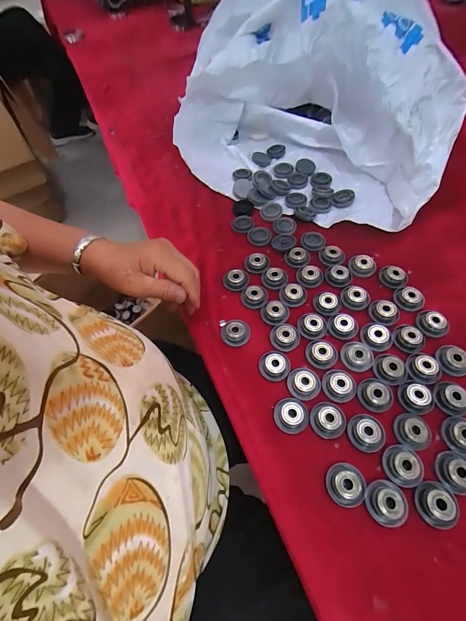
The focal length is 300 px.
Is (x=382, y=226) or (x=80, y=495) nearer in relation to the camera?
(x=80, y=495)

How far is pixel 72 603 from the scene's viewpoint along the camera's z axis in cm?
15.0

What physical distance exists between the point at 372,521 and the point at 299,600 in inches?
4.92

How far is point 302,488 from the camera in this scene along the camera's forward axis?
0.274m

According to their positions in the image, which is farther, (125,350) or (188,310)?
(188,310)

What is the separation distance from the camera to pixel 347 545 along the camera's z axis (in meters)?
0.251

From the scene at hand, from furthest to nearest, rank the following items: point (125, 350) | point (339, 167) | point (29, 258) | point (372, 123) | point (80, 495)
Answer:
point (339, 167) → point (372, 123) → point (29, 258) → point (125, 350) → point (80, 495)

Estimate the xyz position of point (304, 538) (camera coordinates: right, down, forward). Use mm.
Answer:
(62, 198, 260)

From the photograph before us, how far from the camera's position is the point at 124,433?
221mm

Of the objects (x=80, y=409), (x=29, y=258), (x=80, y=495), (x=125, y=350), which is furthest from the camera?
(x=29, y=258)

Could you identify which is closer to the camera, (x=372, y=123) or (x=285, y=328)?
(x=285, y=328)

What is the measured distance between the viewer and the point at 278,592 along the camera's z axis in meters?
0.302

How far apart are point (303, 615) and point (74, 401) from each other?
0.996ft

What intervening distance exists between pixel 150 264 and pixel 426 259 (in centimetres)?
35.0

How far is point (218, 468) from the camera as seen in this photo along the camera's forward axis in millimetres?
372

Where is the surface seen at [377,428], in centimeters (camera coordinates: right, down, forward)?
(13.5, 11.0, 28.1)

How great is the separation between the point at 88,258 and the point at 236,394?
215 millimetres

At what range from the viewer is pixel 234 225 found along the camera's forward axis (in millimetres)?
443

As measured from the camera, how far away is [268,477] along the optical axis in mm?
284

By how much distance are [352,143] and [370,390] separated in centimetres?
41.8

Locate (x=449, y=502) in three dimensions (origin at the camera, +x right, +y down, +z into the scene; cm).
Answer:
(17.8, 15.8, 24.6)

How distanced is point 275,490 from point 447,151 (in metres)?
0.457
